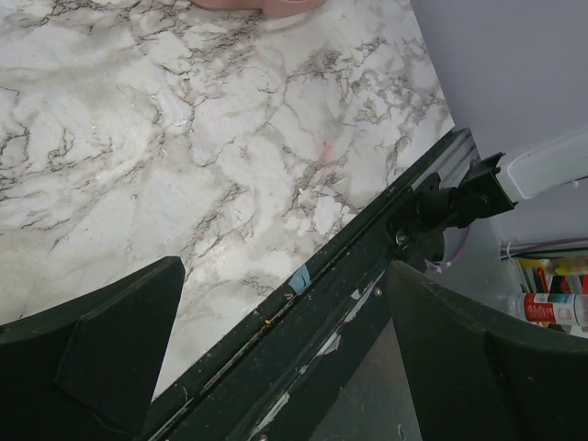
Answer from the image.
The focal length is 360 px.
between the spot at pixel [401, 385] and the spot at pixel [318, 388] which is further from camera the spot at pixel [401, 385]
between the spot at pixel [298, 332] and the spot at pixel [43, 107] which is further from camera the spot at pixel [298, 332]
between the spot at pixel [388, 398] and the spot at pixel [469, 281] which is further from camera the spot at pixel [469, 281]
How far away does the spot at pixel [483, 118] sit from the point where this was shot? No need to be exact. roughly 75 centimeters
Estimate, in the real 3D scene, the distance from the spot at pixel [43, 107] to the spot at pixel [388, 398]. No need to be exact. roughly 50 centimeters
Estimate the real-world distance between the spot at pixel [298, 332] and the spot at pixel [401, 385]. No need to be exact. roughly 21 centimeters
